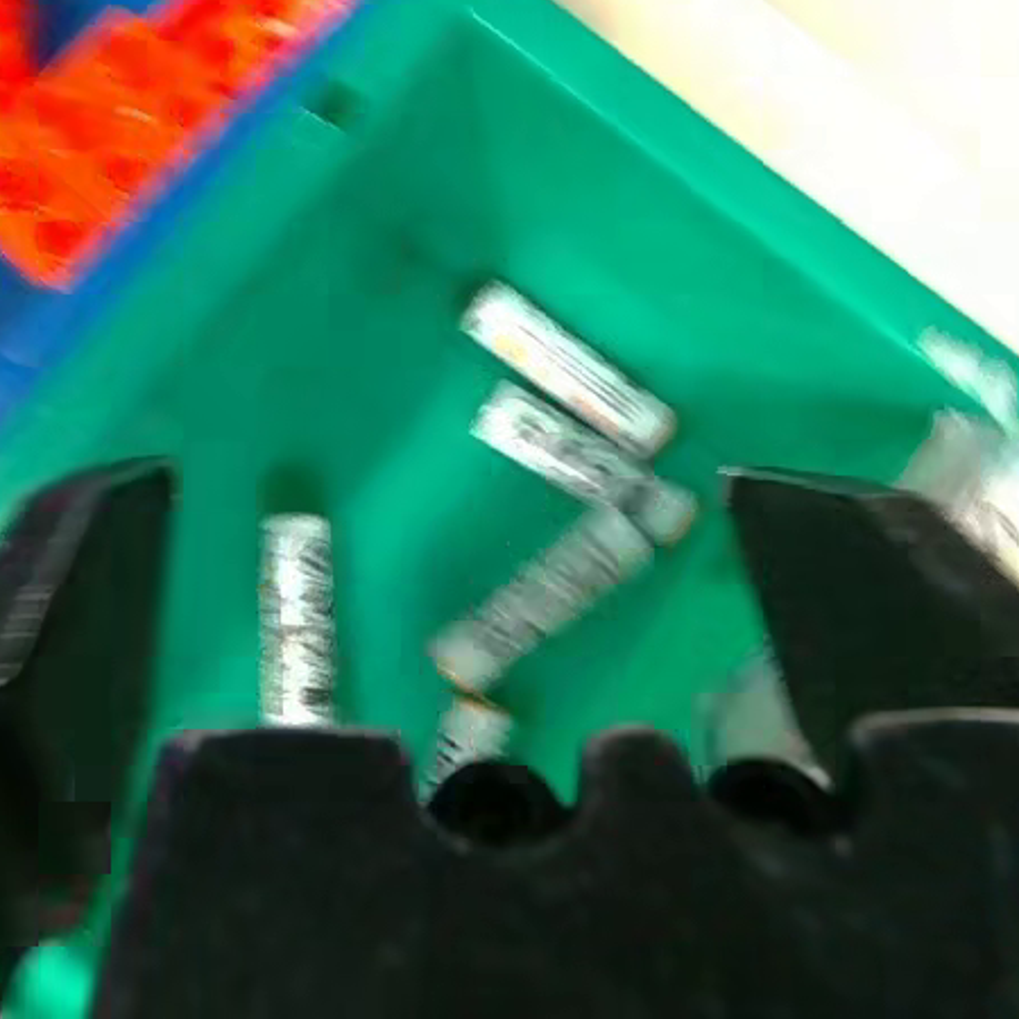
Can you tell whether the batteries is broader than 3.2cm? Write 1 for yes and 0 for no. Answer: 0
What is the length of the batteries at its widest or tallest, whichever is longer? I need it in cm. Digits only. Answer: 5.5
